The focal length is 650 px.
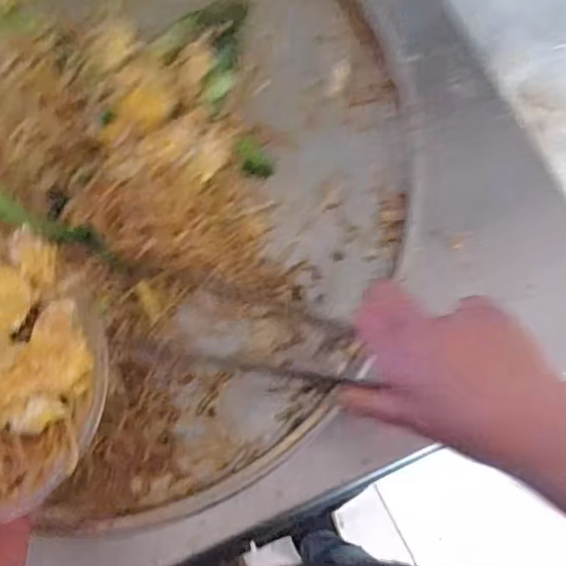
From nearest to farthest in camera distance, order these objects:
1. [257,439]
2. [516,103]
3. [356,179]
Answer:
[257,439] → [356,179] → [516,103]

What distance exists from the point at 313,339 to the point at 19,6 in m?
0.375

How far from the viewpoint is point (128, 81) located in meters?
0.542

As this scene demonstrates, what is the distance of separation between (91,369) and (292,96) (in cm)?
34.0

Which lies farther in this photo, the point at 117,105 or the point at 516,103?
the point at 516,103

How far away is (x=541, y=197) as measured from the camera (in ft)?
1.967

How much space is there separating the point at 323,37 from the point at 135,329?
0.284 m

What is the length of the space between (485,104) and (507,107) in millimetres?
18

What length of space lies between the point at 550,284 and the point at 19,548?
472 mm

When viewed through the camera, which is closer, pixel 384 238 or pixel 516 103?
pixel 384 238

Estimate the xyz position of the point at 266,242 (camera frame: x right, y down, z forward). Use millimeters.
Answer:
(-16, -30, 541)

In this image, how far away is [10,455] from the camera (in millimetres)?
290

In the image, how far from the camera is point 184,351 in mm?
515

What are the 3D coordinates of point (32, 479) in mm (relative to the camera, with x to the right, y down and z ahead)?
(-124, 97, 295)

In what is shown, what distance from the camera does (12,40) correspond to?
0.533m

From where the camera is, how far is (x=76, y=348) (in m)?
0.305

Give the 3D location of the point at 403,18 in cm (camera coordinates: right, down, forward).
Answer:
(9.8, -22.6, 64.1)

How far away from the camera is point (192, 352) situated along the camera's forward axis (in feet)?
1.693

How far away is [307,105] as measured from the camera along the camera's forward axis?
0.571 metres

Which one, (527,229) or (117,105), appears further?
(527,229)

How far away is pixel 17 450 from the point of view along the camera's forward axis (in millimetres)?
291

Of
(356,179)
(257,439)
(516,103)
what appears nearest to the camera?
(257,439)

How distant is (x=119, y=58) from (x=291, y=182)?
172mm
